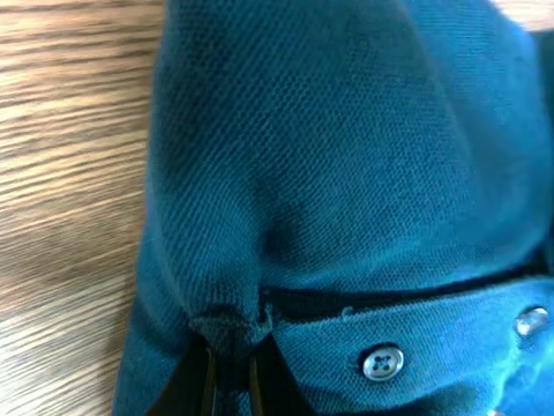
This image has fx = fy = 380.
Input: how should u move the fingers to reach the button (side, height, depth)
Measure in cm. Use a full sentence.
Output: The arm brings its fingertips to the button by translating the gripper 4.0 cm to the right, 0.9 cm down and 0.1 cm forward.
